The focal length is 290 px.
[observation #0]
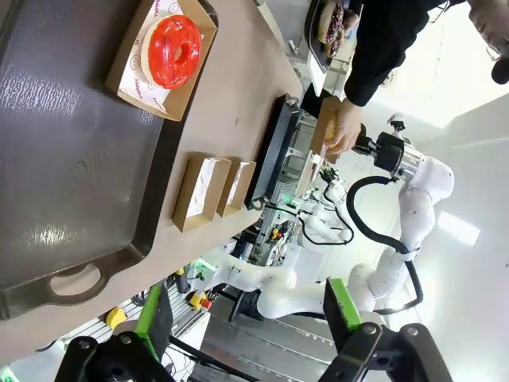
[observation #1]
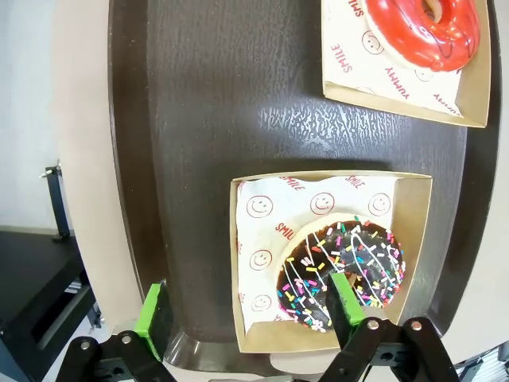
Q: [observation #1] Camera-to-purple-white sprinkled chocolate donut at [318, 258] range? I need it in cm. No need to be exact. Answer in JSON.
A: {"estimate_cm": 17}
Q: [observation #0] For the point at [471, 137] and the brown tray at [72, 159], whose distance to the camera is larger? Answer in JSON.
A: {"estimate": "point at [471, 137]"}
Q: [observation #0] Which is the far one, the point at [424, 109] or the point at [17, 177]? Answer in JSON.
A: {"estimate": "point at [424, 109]"}
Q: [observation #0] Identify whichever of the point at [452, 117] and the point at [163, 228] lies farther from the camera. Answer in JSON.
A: {"estimate": "point at [452, 117]"}
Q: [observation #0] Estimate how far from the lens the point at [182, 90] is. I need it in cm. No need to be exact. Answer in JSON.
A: {"estimate_cm": 36}
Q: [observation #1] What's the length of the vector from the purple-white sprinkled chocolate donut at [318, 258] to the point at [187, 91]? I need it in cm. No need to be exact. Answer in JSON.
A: {"estimate_cm": 14}
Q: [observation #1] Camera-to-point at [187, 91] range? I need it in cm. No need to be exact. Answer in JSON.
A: {"estimate_cm": 18}
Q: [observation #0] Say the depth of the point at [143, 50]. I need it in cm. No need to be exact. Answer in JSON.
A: {"estimate_cm": 27}
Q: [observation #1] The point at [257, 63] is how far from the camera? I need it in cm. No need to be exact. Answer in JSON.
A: {"estimate_cm": 18}
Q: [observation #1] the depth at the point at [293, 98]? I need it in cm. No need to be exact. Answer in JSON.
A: {"estimate_cm": 18}
